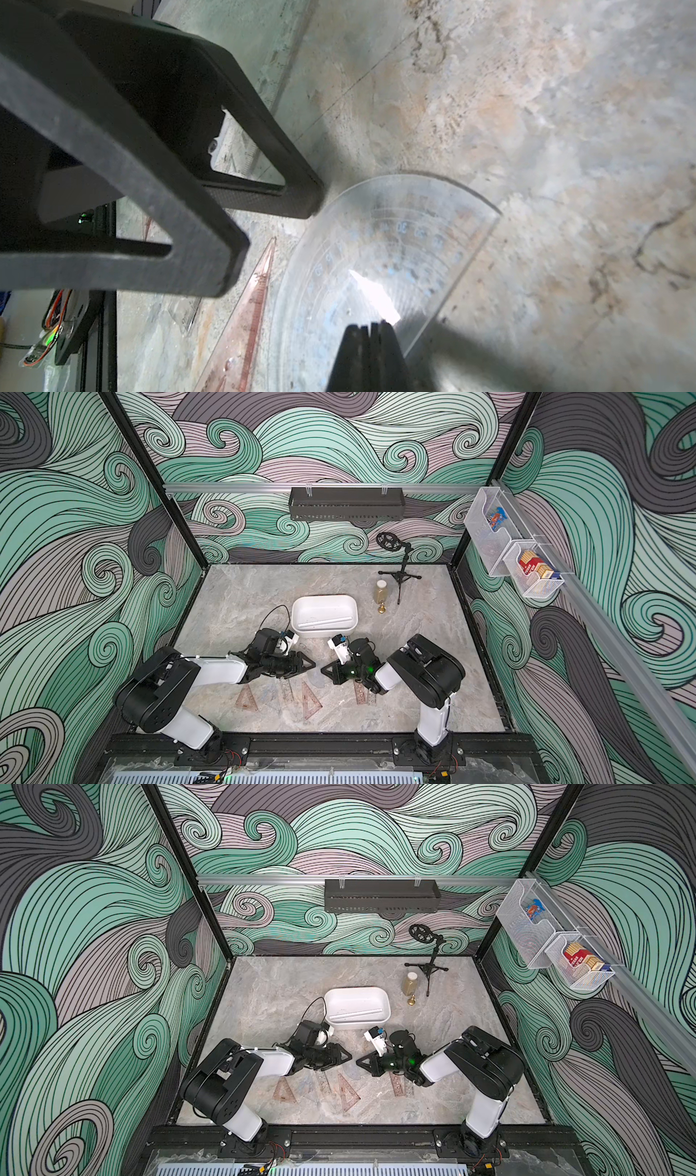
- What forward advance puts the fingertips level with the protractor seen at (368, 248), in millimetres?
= 23
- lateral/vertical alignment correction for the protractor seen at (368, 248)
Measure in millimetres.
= right by 1 and up by 11
